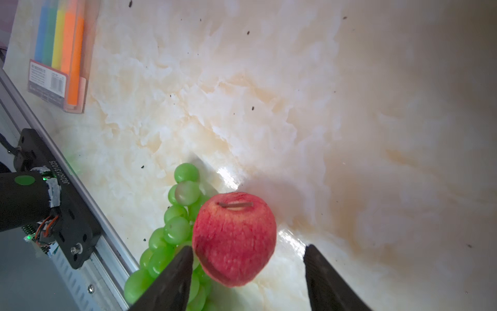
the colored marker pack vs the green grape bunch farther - The colored marker pack
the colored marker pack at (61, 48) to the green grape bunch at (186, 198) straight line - 9 inches
